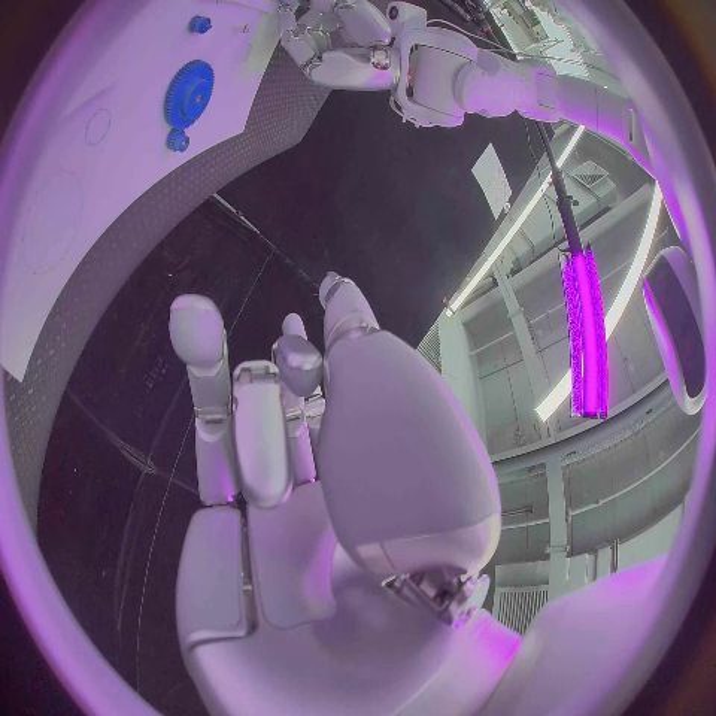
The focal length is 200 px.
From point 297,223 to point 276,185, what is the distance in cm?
16.9

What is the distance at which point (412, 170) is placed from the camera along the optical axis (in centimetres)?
77.7

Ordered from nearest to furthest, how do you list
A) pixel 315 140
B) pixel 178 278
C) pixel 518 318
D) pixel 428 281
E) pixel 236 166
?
pixel 236 166
pixel 178 278
pixel 315 140
pixel 428 281
pixel 518 318

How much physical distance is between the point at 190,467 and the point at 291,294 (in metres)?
0.688

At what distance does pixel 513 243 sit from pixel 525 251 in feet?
0.842

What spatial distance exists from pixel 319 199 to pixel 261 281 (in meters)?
0.390

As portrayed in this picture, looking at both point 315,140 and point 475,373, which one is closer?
point 315,140

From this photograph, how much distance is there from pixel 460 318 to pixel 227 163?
10.453 feet

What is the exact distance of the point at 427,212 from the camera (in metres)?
0.888

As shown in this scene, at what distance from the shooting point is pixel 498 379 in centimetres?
243.0

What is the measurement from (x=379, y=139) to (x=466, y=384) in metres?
2.387

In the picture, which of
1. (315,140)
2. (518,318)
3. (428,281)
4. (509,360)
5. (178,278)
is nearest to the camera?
(178,278)

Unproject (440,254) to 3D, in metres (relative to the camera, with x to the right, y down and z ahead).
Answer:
(0.498, -0.462, 1.010)

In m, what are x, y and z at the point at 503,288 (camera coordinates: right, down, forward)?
(2.080, -0.755, 2.246)

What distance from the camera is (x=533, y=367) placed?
5.288ft

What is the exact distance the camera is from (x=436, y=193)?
84.0cm

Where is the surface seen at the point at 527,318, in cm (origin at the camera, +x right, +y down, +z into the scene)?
(236.4, -41.9, 208.8)

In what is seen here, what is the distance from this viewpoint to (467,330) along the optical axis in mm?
2887

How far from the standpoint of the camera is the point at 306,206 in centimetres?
79.3

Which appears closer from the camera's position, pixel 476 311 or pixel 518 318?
pixel 518 318

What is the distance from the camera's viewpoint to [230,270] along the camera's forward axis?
2.285ft

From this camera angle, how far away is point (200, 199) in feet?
0.793
